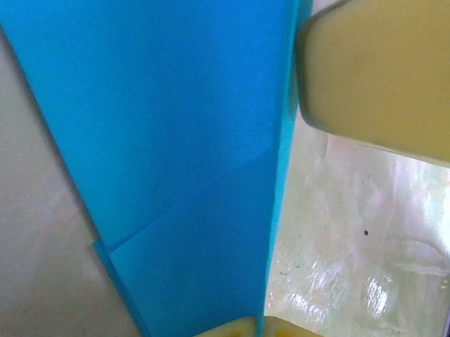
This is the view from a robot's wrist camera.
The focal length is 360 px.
Pointing the fingers straight at the blue paper at (158, 81) calls for a shift of 1.9 cm to the left and 5.9 cm up.
From where the picture was taken, the blue paper at (158, 81) is about 6.8 cm away.
